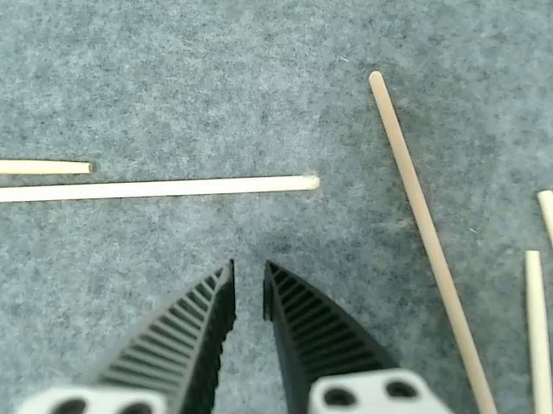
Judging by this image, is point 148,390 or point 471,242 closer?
point 148,390

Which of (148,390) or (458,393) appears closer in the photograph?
(148,390)

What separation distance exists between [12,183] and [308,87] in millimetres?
144

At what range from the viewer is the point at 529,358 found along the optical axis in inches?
6.80

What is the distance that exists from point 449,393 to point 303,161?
4.78 inches

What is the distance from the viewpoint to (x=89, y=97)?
0.187 m

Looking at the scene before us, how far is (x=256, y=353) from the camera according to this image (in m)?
0.174

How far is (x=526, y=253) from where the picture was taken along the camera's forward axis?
17.6 centimetres

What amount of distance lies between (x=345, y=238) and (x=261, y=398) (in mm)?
80

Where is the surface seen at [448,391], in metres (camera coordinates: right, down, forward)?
(0.076, 0.080, 0.171)

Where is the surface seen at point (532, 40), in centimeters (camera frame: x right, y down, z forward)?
(12.5, -8.1, 18.8)

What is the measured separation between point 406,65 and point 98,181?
155 millimetres

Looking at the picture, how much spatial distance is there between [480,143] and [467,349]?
94 mm

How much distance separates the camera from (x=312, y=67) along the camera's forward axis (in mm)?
188

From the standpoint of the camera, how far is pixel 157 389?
0.261ft

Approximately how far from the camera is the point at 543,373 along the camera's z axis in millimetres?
168

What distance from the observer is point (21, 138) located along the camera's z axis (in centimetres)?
18.5

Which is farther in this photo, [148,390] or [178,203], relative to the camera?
[178,203]

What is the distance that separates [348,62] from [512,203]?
0.331ft

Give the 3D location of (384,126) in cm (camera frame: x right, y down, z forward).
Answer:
(5.2, -3.9, 18.4)

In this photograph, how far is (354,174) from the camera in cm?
18.2
